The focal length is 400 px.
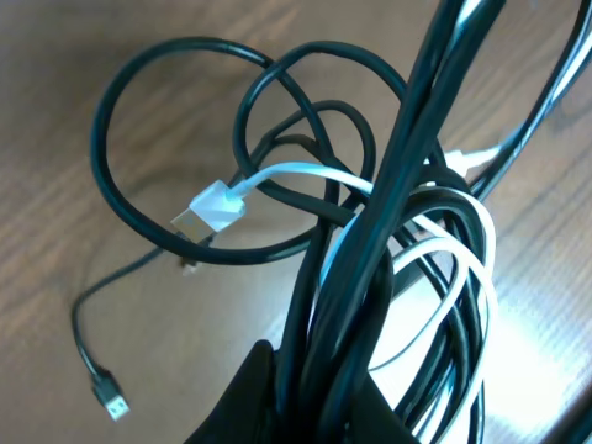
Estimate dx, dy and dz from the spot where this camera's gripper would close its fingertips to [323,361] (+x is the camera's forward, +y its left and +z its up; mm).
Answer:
(-23, -4, 8)

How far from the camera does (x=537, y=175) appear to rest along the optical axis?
319 millimetres

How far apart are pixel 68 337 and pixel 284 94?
9.61 inches

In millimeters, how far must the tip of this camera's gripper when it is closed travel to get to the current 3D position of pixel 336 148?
234

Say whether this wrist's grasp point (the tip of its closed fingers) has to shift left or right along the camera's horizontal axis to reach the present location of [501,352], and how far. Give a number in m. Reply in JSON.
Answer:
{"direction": "right", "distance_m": 0.167}

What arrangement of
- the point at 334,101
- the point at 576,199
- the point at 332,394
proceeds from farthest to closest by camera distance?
the point at 576,199
the point at 334,101
the point at 332,394

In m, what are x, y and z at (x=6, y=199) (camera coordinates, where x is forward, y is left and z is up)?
(0.295, 0.212, 0.017)

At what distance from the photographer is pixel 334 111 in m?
0.308

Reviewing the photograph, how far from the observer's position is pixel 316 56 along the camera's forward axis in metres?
0.306

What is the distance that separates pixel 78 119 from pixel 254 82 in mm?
134

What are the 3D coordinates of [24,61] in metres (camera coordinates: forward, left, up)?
(0.294, 0.198, 0.118)

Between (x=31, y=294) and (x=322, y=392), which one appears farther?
(x=31, y=294)

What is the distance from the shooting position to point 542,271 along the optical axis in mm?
321

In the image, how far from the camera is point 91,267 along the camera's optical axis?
30.0cm

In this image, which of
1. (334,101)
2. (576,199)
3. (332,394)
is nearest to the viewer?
(332,394)

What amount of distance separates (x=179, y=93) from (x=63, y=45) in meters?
0.090

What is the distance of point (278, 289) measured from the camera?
1.011 ft

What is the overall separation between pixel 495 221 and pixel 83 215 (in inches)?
12.53

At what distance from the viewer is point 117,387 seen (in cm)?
30.3

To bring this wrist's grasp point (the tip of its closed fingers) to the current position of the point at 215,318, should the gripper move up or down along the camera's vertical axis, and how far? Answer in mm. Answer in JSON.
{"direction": "down", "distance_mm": 40}

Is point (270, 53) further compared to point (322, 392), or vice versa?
point (270, 53)

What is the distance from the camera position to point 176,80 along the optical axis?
30.0 centimetres

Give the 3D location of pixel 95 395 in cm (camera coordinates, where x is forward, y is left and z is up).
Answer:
(30.2, 15.1, -13.0)

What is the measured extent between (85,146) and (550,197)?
0.365 meters

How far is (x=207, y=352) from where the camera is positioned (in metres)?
0.307

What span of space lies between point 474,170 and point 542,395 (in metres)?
0.194

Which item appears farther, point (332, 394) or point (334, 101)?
point (334, 101)
